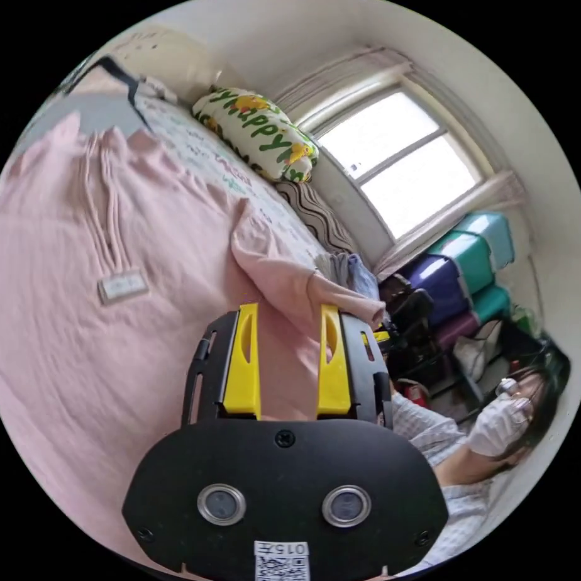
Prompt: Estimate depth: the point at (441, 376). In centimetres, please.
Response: 96.1 centimetres

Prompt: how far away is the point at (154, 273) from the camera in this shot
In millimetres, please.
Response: 156 millimetres

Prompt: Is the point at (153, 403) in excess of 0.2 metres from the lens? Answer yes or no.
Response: no

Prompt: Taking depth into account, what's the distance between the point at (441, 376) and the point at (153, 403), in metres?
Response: 1.640 metres

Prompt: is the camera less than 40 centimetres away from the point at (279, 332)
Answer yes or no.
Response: yes

